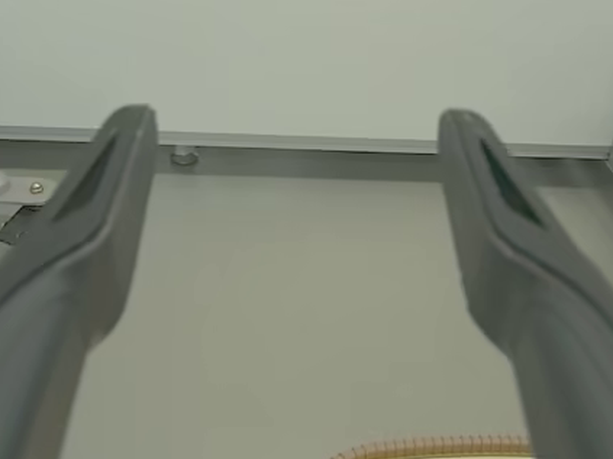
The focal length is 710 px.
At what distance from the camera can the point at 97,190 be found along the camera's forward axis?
0.084 m

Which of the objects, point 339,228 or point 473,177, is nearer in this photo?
point 473,177

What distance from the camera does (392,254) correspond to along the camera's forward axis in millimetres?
875

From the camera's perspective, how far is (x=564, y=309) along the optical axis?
75 mm

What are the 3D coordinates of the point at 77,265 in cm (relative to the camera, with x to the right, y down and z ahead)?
(-2.4, 0.4, 7.6)

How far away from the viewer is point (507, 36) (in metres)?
0.843

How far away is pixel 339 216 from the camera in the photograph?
0.926 meters

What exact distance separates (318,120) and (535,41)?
11.22 inches

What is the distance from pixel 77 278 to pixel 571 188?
3.276ft

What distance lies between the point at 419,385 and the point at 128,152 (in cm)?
67.5

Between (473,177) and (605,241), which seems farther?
(605,241)

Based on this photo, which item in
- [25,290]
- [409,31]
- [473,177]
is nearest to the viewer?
[25,290]

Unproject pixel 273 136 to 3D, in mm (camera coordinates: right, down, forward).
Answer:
(-41, -121, 917)

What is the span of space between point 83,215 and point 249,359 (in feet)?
2.204

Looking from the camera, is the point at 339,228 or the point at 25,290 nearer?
the point at 25,290

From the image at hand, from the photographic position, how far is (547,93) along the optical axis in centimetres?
89.6

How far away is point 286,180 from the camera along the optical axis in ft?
3.213

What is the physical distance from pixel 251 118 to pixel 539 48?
36.9 centimetres

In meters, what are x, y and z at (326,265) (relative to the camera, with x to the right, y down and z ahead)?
(0.025, 0.039, 0.851)

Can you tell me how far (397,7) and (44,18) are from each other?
42.1cm

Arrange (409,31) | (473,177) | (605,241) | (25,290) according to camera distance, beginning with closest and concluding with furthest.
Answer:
1. (25,290)
2. (473,177)
3. (409,31)
4. (605,241)

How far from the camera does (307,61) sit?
851 mm

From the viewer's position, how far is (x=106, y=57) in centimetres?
83.4
